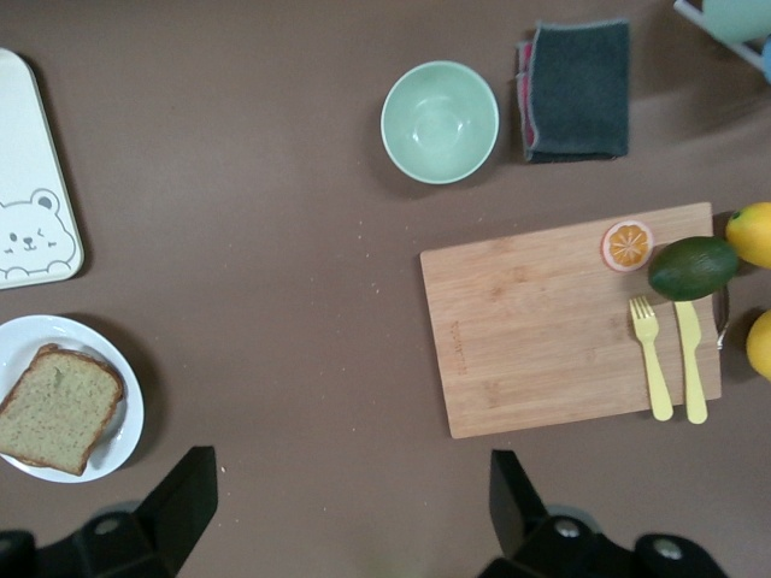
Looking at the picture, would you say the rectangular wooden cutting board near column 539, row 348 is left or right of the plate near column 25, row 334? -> right
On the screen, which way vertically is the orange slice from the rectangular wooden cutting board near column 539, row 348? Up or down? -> up
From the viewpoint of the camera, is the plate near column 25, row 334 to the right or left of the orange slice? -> left
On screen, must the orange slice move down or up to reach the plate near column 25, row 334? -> down
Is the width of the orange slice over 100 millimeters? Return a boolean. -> false
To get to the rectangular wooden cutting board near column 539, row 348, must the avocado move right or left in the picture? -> left
